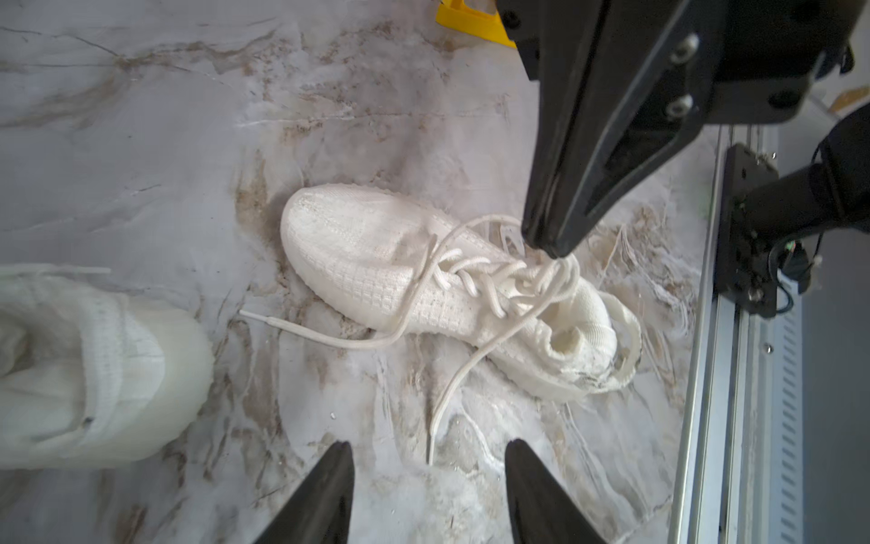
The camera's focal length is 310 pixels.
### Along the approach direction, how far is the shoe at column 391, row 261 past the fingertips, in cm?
approximately 11.6 cm

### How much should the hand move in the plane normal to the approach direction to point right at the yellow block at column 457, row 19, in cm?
right by 2.7 cm, up by 16.8 cm

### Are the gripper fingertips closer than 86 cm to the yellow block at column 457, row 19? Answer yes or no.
yes

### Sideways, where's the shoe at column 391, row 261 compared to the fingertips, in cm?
left by 2.4 cm

